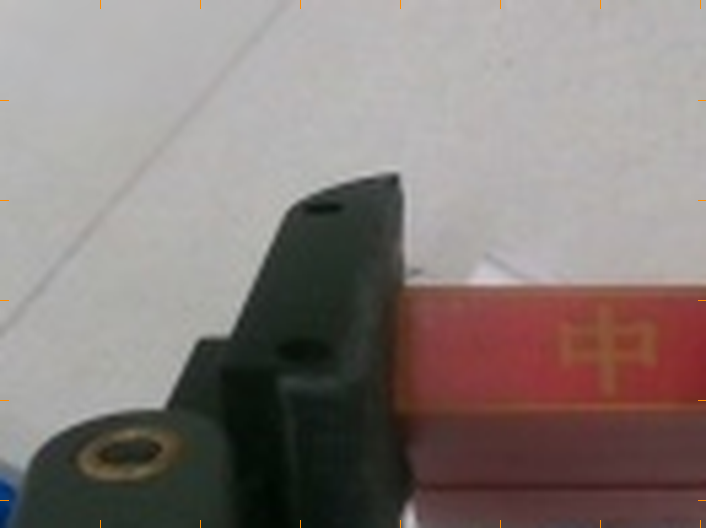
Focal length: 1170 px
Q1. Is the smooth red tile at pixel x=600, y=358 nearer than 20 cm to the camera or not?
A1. yes

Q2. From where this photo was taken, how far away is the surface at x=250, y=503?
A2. 8.4 cm

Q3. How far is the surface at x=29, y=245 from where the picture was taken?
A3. 17.8 cm

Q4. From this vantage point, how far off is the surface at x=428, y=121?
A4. 18.6 cm

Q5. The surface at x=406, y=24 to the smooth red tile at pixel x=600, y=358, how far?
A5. 10.6 cm

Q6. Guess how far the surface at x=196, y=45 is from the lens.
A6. 19.5 cm

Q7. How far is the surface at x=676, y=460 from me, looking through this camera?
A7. 10.7 cm

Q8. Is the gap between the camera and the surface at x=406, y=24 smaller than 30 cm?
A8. yes

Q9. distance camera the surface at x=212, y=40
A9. 19.5 cm

